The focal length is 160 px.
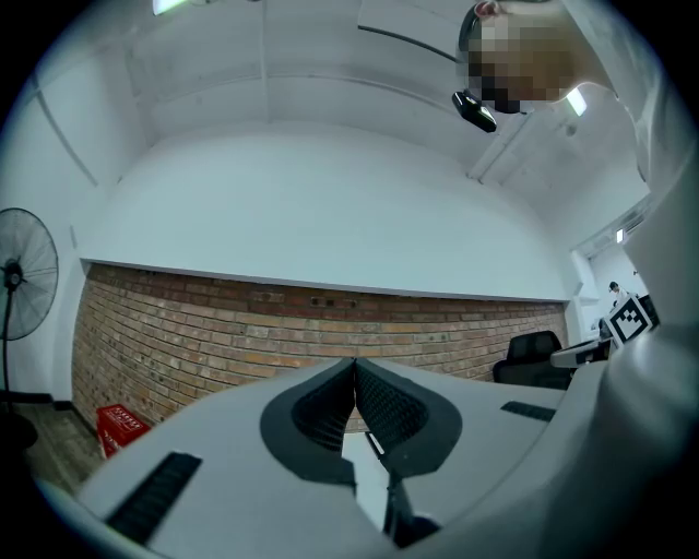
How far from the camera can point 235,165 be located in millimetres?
854

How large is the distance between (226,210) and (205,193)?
0.842ft

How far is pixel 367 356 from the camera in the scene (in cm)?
73.0

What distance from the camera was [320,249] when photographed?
739 millimetres

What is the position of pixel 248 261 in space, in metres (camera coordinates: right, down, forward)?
(-0.452, -0.075, 0.658)

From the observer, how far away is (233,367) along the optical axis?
0.595 m

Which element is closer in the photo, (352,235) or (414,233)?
(352,235)

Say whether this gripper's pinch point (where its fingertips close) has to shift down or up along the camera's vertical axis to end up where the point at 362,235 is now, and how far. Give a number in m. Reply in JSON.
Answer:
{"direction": "up", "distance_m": 0.270}

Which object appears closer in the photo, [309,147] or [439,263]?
[439,263]

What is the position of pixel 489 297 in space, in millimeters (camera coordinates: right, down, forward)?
(869, 119, 853)

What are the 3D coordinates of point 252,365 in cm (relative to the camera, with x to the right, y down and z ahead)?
(-43.5, 38.5, 61.9)

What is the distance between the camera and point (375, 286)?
0.722 metres

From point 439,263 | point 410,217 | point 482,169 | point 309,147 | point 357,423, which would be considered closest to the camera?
point 357,423

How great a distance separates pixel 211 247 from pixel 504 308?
1.918 metres

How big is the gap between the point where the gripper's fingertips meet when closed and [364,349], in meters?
0.692

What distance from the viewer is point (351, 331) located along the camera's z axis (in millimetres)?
762

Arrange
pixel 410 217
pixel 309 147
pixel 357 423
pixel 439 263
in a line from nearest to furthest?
pixel 357 423, pixel 439 263, pixel 410 217, pixel 309 147

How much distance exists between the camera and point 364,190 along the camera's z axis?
937 millimetres

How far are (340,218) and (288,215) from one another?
26.2 cm

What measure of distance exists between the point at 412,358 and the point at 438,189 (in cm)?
122.6

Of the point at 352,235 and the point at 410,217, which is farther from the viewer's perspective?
the point at 410,217

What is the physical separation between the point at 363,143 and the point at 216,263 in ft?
4.627

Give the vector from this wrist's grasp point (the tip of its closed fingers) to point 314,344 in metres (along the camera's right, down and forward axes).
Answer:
(-0.176, 0.246, 0.599)

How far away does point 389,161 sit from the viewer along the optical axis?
3.724 ft

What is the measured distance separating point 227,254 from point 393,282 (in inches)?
30.57

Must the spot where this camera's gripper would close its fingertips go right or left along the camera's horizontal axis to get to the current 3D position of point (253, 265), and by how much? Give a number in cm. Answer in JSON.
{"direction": "left", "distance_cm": 43.0}

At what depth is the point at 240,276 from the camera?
2.113 ft
